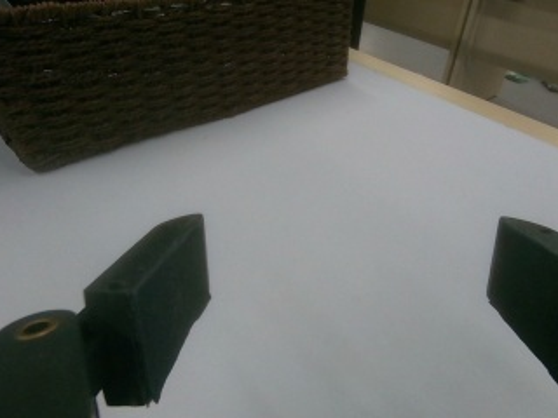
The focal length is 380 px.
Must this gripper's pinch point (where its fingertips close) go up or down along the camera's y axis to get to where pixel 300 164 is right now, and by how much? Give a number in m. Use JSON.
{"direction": "up", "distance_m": 0.047}

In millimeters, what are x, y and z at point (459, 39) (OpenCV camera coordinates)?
(759, -716, 1526)

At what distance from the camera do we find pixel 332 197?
30.8 cm

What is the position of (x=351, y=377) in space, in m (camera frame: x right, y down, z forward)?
(0.037, 0.087, 0.193)

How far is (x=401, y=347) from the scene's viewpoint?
0.204m

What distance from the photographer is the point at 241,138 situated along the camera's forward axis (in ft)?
1.258

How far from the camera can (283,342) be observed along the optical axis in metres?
0.210

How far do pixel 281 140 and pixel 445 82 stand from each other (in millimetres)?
1593

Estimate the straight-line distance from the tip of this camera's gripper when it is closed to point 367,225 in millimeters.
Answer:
177

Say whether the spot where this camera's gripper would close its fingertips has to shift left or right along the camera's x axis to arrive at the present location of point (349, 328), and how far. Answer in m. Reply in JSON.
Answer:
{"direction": "right", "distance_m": 0.022}

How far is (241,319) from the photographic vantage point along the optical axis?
0.222 m

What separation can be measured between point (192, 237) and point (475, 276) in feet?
0.704

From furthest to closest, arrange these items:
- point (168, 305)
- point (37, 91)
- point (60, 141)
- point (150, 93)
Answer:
point (150, 93), point (60, 141), point (37, 91), point (168, 305)

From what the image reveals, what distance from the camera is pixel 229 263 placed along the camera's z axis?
10.04 inches

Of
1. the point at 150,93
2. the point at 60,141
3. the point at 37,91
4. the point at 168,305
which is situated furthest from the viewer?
the point at 150,93

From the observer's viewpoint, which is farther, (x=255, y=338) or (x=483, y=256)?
(x=483, y=256)

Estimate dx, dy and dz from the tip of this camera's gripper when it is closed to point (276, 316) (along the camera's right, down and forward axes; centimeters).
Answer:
(-2.0, 5.6, 11.2)

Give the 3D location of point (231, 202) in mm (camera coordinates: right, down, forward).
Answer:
(-37, -5, 305)

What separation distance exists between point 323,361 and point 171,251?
0.146m

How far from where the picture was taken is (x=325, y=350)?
204mm

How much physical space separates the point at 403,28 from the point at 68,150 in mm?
1782

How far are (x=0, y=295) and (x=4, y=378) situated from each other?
9.04 inches

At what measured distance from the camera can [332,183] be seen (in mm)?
322

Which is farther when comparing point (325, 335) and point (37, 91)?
point (37, 91)

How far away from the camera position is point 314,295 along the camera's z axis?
9.17 inches

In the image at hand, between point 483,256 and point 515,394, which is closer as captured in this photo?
point 515,394

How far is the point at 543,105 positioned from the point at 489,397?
2.243 m
